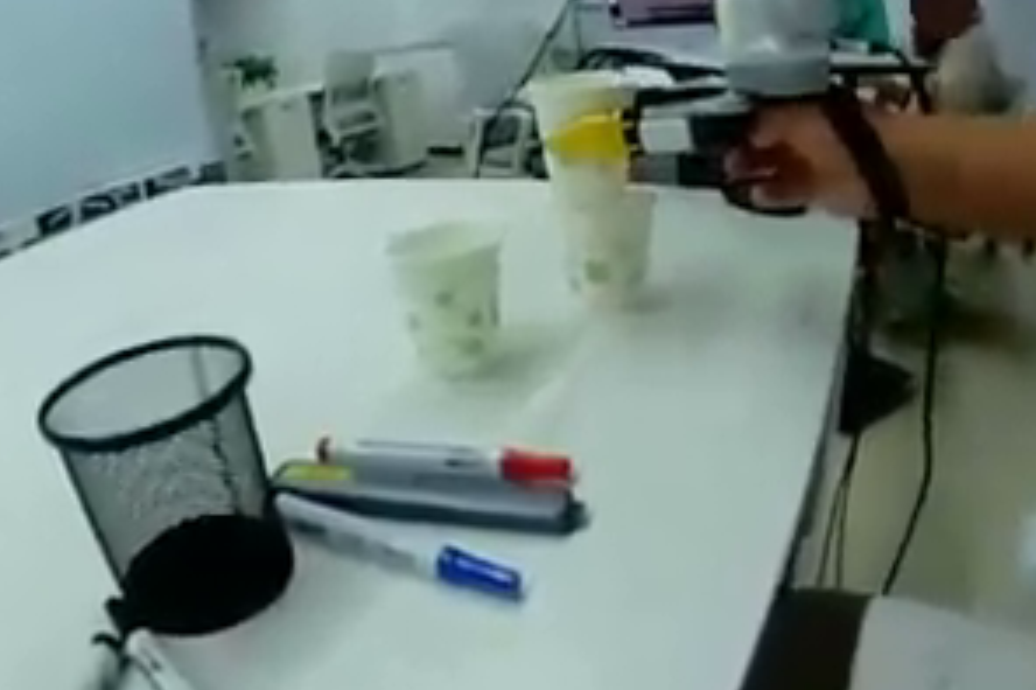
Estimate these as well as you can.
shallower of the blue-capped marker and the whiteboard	the blue-capped marker
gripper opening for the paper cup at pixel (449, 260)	5.8 cm
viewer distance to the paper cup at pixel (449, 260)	41.6 cm
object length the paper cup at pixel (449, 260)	9.8 cm
